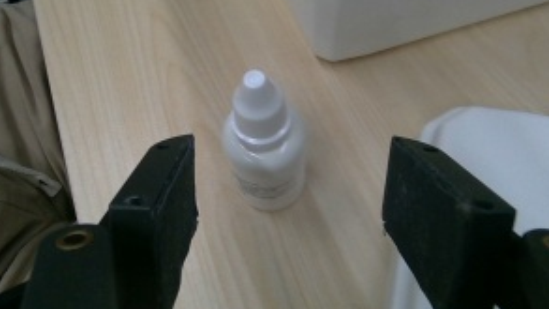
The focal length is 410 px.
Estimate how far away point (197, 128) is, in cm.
21.1
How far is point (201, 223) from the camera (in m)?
0.19
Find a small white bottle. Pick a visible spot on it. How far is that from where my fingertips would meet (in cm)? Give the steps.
Where the fingertips would meet: at (282, 158), depth ≈ 11.2 cm
Small white bottle: at (263, 128), depth ≈ 13.1 cm
Forward = object depth - fingertip depth = 13.1 - 11.2 = 1.9 cm
Right of the fingertips ≈ -0.5 cm
Down from the fingertips ≈ -0.9 cm
Straight-line distance = √(forward² + right² + down²) = √(1.9² + (-0.5)² + (-0.9)²) = 2.2 cm
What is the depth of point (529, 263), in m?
0.06
